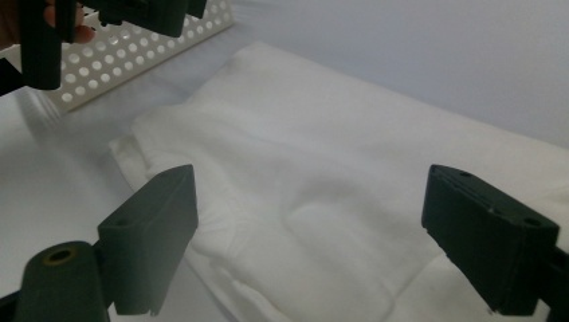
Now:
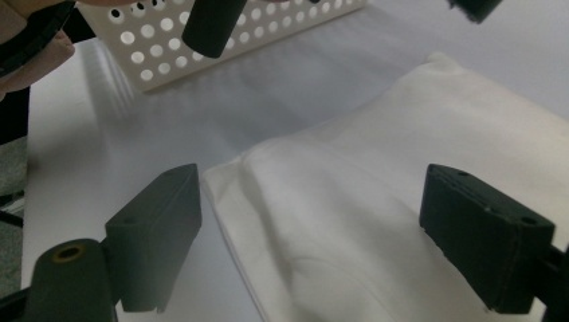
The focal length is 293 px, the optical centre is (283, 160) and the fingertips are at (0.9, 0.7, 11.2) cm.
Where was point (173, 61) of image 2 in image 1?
[86, 84]
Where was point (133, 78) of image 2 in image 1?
[56, 101]
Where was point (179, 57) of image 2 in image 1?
[90, 80]
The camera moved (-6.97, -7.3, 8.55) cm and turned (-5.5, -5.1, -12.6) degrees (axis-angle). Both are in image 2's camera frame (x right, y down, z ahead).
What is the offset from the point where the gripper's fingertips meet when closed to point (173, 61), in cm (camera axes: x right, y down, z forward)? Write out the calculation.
Match in image 1: (86, 84)
Lens distortion: small
Corrected for the turn = (86, 84) rotated by (5.5, 5.1, 12.6) degrees = (139, 20)
Shift in y = 20 − 61 = -41 px
Pixels from centre = 20 − 160 = -140 px
Depth = (focal length × move down − pixels from centre × move ahead) ÷ shift = (293 × (-7.3) − (-140) × 8.55) ÷ (-41) = (-2138.9 − (-1197)) ÷ (-41) = -941.9 ÷ (-41) = 23.0 cm
Right of the camera = (x − centre x) × depth ÷ focal length = (173 − 283) × 23.0 ÷ 293 = -8.6 cm
Down from the camera = (y − centre y) × depth ÷ focal length = (61 − 160) × 23.0 ÷ 293 = -7.8 cm
From the fingertips = (right, down, depth) − fingertips = (-8.6, -7.8, 23.0) − (0.9, 0.7, 11.2) = (-9.5, -8.5, 11.8) cm
Between the fingers? no
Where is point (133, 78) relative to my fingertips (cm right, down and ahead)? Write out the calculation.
Match in image 1: (56, 101)
Lens distortion: small
Corrected for the turn = (56, 101) rotated by (5.5, 5.1, 12.6) degrees = (109, 31)
Shift in y = 31 − 78 = -47 px
Pixels from centre = 31 − 160 = -129 px
Depth = (focal length × move down − pixels from centre × move ahead) ÷ shift = (293 × (-7.3) − (-129) × 8.55) ÷ (-47) = (-2138.9 − (-1102.95)) ÷ (-47) = -1035.95 ÷ (-47) = 22.0 cm
Right of the camera ≈ -11.4 cm
Down from the camera ≈ -6.2 cm
From the fingertips = (right, down, depth) − fingertips = (-11.4, -6.2, 22.0) − (0.9, 0.7, 11.2) = (-12.3, -6.9, 10.8) cm
Between the fingers? no
